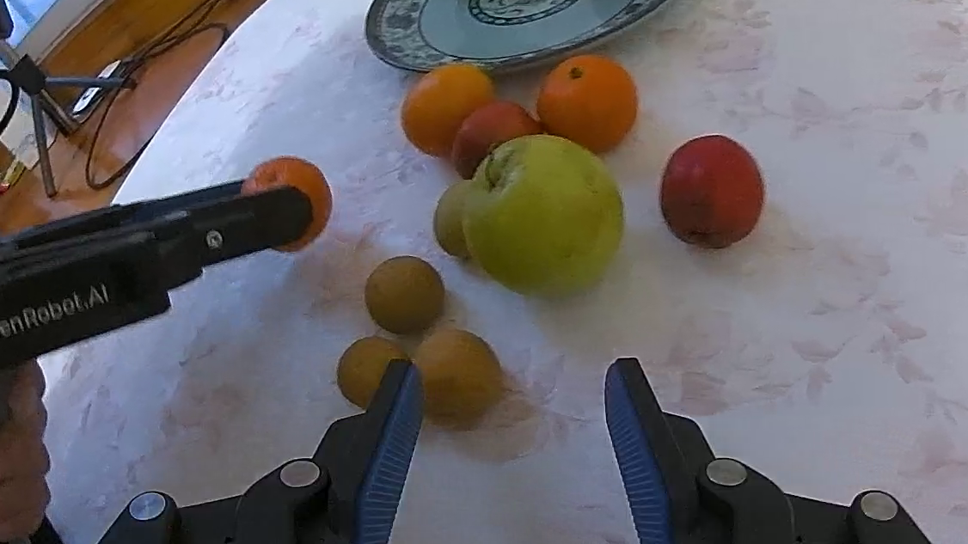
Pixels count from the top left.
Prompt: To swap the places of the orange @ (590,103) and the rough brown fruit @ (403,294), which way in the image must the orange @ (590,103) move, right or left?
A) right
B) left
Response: B

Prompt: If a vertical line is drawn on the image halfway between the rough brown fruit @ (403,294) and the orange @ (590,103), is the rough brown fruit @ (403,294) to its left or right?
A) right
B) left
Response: B

